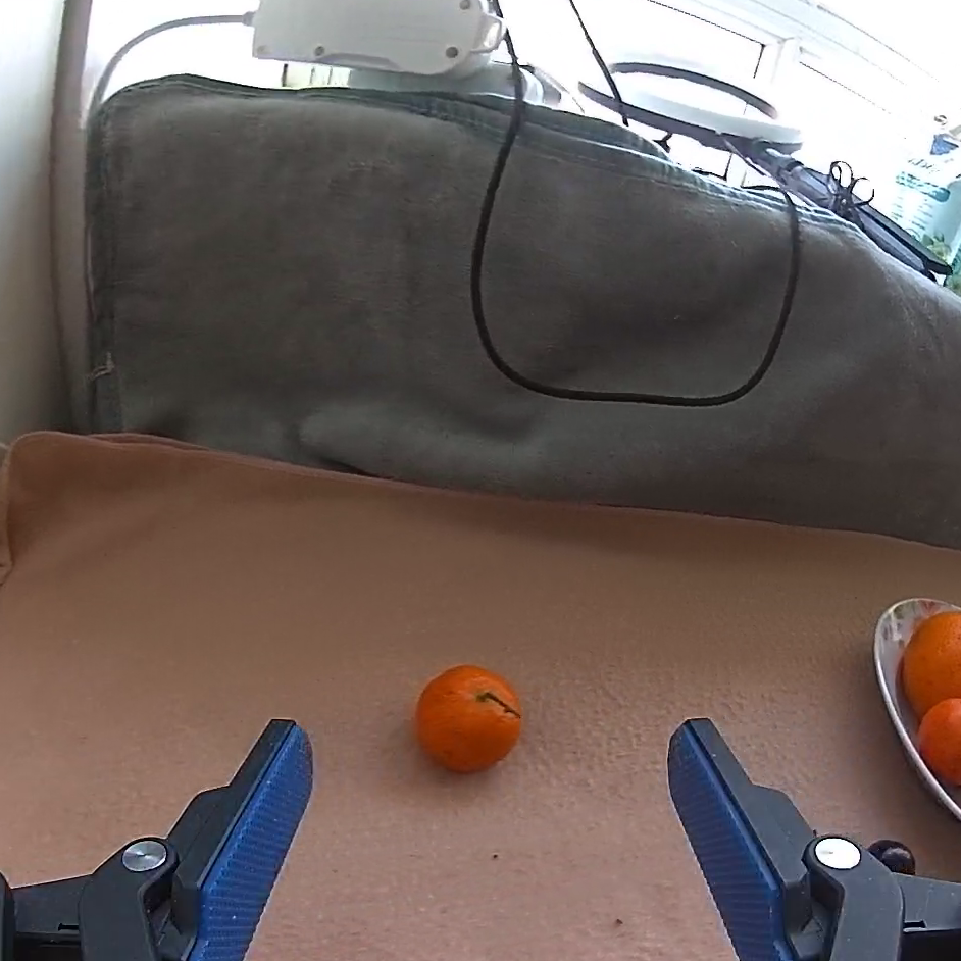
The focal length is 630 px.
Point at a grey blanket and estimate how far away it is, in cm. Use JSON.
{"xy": [504, 316], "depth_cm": 26.2}
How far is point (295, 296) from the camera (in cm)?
26.0
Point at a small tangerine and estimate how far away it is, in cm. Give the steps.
Position in the image: (468, 731)
Endpoints: (418, 695), (516, 744)
Apparent size = √((516 − 418)² + (744 − 695)²) = 110 px
Actual size ≈ 3.7 cm
Distance from the camera = focal length × actual size / apparent size = 630 × 3.7 / 110 = 21.2 cm
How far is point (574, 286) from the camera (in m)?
0.254
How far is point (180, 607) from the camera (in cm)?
23.9
